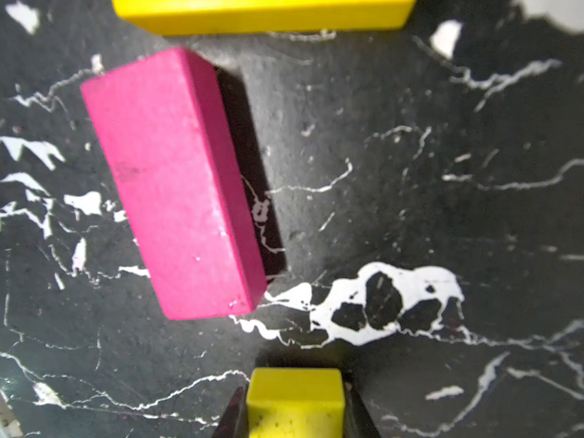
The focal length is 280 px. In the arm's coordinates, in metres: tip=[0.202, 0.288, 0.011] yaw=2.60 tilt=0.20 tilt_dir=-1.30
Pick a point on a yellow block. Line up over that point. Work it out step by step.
Yellow block: at (167, 10)
Spot straight below the gripper: (301, 400)
Offset right in the picture ≈ -0.027 m
Offset up in the picture ≈ 0.101 m
Picture right, in the arm's axes = (cos(yaw), sin(yaw)) = (cos(2.60), sin(2.60)) = (-0.857, 0.516)
Picture up, in the arm's axes = (-sin(yaw), cos(yaw)) = (-0.516, -0.857)
Move = offset right × picture right + offset up × picture up = -0.027 × (-0.857, 0.516) + 0.101 × (-0.516, -0.857) = (-0.029, -0.100) m
New position = tip + move = (0.202, 0.288) + (-0.029, -0.100) = (0.173, 0.188) m
Distance to move = √((-0.029)² + (-0.100)²) = 0.104 m
Lined up already (within 0.02 m)? 0.104 ≥ 0.02, so no
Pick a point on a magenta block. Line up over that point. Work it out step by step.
Magenta block: at (154, 104)
Spot straight below the gripper: (301, 400)
Offset right in the picture ≈ -0.033 m
Offset up in the picture ≈ 0.085 m
Picture right, in the arm's axes = (cos(yaw), sin(yaw)) = (cos(2.60), sin(2.60)) = (-0.857, 0.516)
Picture up, in the arm's axes = (-sin(yaw), cos(yaw)) = (-0.516, -0.857)
Move = offset right × picture right + offset up × picture up = -0.033 × (-0.857, 0.516) + 0.085 × (-0.516, -0.857) = (-0.016, -0.090) m
New position = tip + move = (0.202, 0.288) + (-0.016, -0.090) = (0.186, 0.198) m
Distance to move = √((-0.016)² + (-0.090)²) = 0.091 m
Lined up already (within 0.02 m)? 0.091 ≥ 0.02, so no
